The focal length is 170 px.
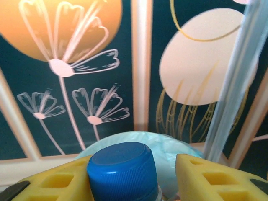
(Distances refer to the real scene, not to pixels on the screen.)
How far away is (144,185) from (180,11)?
0.373 m

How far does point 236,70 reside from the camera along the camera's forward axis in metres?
0.422

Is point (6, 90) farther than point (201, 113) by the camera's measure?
No

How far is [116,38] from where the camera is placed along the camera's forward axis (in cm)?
36.8

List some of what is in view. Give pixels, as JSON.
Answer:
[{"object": "blue-capped clear bottle", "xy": [122, 165]}]

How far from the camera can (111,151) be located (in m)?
0.087

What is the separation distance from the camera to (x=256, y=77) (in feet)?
1.283

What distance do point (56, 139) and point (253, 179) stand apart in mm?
533

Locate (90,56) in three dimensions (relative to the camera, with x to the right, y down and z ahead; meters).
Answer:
(-0.101, -0.107, 0.383)

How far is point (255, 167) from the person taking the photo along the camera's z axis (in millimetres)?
418

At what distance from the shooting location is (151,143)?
365 mm

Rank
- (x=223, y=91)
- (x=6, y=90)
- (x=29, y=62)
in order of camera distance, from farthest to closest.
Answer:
1. (x=223, y=91)
2. (x=6, y=90)
3. (x=29, y=62)

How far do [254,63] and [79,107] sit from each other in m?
0.456

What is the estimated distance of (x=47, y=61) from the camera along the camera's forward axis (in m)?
0.379

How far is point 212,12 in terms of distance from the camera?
358mm

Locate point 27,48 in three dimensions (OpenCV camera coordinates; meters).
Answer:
(-0.233, -0.118, 0.360)

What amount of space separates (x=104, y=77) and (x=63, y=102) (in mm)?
134
